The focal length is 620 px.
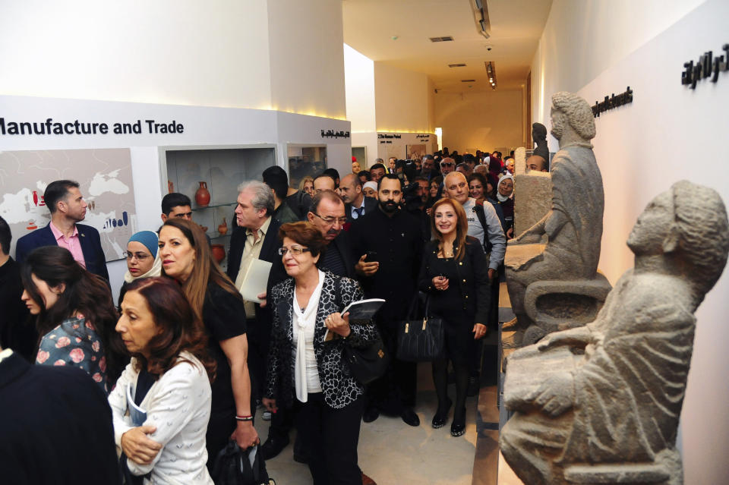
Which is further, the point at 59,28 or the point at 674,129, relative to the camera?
the point at 59,28

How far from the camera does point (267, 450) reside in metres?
4.78

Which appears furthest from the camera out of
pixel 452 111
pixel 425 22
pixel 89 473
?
pixel 452 111

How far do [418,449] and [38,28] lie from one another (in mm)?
4329

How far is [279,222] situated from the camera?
186 inches

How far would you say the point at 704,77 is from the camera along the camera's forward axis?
255 centimetres

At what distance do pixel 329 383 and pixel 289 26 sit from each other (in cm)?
639

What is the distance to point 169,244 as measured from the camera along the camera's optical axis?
311cm

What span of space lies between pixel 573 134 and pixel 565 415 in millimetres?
2347

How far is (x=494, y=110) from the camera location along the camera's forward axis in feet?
110

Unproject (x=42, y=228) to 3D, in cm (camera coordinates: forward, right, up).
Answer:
(457, -236, 11)

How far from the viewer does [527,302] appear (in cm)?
403

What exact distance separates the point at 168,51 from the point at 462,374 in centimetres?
413

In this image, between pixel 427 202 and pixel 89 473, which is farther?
pixel 427 202

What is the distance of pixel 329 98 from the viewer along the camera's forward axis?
34.4 feet

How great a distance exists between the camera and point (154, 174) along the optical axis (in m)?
5.75

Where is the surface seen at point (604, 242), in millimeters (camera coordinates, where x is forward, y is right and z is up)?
(5445, 2099, 0)

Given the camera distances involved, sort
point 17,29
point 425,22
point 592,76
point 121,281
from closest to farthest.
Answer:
point 17,29
point 121,281
point 592,76
point 425,22

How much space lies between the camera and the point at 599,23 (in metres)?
5.92

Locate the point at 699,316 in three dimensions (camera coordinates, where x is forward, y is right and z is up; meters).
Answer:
(2.87, 1.54, -0.34)

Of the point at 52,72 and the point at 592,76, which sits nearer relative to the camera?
the point at 52,72

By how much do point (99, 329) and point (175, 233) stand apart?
57 cm

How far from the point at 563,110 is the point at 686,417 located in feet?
6.32
